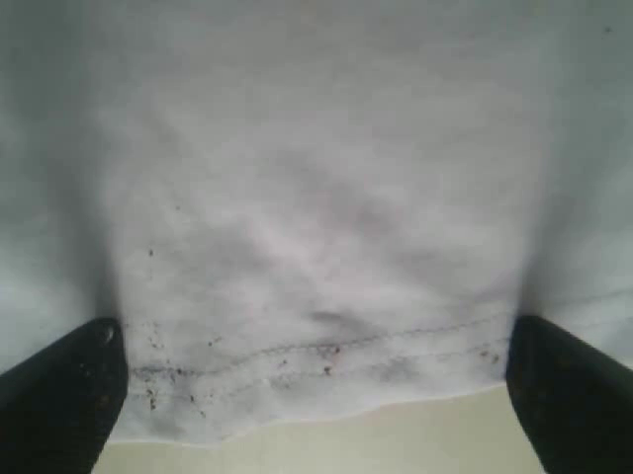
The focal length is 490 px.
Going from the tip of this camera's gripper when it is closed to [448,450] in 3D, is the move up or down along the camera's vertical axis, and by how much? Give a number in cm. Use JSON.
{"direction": "down", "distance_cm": 2.8}

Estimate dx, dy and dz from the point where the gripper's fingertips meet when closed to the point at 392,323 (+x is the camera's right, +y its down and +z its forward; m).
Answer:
(0.018, -0.008, 0.001)

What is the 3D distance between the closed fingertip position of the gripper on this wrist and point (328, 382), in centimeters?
0.9

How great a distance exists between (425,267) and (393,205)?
1.7cm

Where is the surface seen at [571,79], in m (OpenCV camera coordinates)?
(0.056, -0.031, 0.108)

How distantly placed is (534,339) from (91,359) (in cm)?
9.5

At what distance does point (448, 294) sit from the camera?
4.68 inches

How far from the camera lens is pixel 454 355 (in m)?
0.122

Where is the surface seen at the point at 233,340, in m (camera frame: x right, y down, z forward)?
(-0.020, 0.030, 0.122)

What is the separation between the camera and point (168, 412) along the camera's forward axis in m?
0.125

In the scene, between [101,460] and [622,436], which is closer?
[622,436]

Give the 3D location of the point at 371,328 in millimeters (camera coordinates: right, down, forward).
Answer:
(14, 27, 121)

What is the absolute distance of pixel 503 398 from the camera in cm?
12.7

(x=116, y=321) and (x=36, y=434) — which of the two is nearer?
(x=36, y=434)

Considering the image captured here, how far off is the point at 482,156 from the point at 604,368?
0.049 meters

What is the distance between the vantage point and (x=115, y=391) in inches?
4.49

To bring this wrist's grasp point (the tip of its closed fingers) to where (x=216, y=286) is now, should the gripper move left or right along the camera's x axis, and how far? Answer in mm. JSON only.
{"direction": "left", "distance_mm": 26}

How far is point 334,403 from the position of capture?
125 millimetres

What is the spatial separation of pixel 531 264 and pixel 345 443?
0.220 ft

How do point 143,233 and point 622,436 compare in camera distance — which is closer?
point 622,436

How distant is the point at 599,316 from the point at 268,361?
82 mm

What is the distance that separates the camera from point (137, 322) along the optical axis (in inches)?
4.80

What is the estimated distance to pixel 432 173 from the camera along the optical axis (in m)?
0.113

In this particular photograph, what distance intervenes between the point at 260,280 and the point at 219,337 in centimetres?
1.8

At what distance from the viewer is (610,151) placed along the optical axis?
0.112 metres
